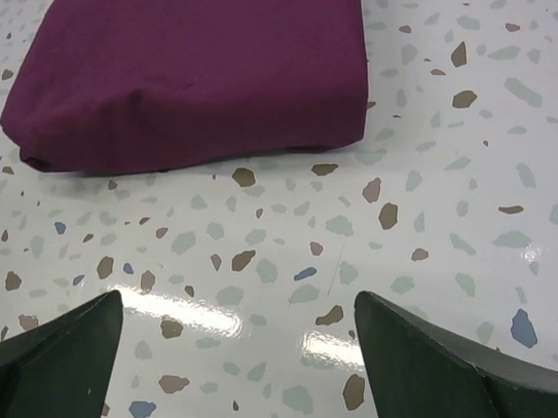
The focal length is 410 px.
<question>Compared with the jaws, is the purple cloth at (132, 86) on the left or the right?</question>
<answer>left</answer>
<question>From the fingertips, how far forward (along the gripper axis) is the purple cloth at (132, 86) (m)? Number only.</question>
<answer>0.19</answer>
